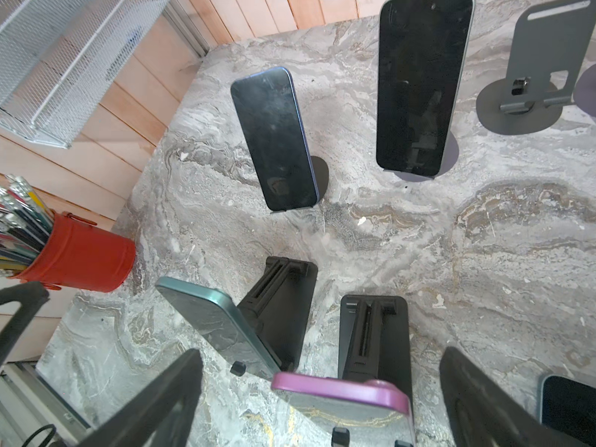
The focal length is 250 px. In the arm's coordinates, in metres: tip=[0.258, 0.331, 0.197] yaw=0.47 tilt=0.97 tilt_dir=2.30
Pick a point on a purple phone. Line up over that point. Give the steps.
Purple phone: at (368, 410)
Going straight down, the gripper lands at: (378, 358)
Gap right in the image ≈ 0.006 m, after correcting for the viewing angle (in raw pixels, the point is left of the landing spot)
Gap up in the image ≈ -0.020 m
Image right, in the arm's axes = (cos(yaw), sin(yaw)) = (cos(0.47), sin(0.47)) = (0.892, 0.453)
Image up, in the arm's axes = (-sin(yaw), cos(yaw)) = (-0.453, 0.892)
Move = gap right × image right + gap up × image up = 0.006 × (0.892, 0.453) + (-0.020) × (-0.453, 0.892) = (0.014, -0.015) m
Target = tip + move = (0.258, 0.331) + (0.014, -0.015) = (0.272, 0.316) m
Length of the move = √(0.014² + (-0.015)²) = 0.021 m
Already lined up (within 0.02 m)? 0.021 ≥ 0.02, so no
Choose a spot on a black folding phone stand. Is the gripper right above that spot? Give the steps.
Black folding phone stand: at (520, 103)
Going straight down, the gripper lands at: (378, 358)
Gap right in the image ≈ 0.162 m
Gap up in the image ≈ 0.219 m
Image right, in the arm's axes = (cos(yaw), sin(yaw)) = (cos(0.47), sin(0.47)) = (0.892, 0.453)
Image up, in the arm's axes = (-sin(yaw), cos(yaw)) = (-0.453, 0.892)
Move = gap right × image right + gap up × image up = 0.162 × (0.892, 0.453) + 0.219 × (-0.453, 0.892) = (0.045, 0.269) m
Target = tip + move = (0.258, 0.331) + (0.045, 0.269) = (0.303, 0.600) m
Length of the move = √(0.045² + 0.269²) = 0.273 m
Lined up (within 0.02 m)? 0.273 ≥ 0.02, so no
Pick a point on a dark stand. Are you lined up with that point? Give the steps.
Dark stand: at (279, 287)
Going straight down, the gripper lands at: (378, 358)
Gap right in the image ≈ -0.106 m
Gap up in the image ≈ 0.063 m
Image right, in the arm's axes = (cos(yaw), sin(yaw)) = (cos(0.47), sin(0.47)) = (0.892, 0.453)
Image up, in the arm's axes = (-sin(yaw), cos(yaw)) = (-0.453, 0.892)
Move = gap right × image right + gap up × image up = -0.106 × (0.892, 0.453) + 0.063 × (-0.453, 0.892) = (-0.123, 0.008) m
Target = tip + move = (0.258, 0.331) + (-0.123, 0.008) = (0.135, 0.339) m
Length of the move = √((-0.123)² + 0.008²) = 0.123 m
Lined up (within 0.02 m)? 0.123 ≥ 0.02, so no
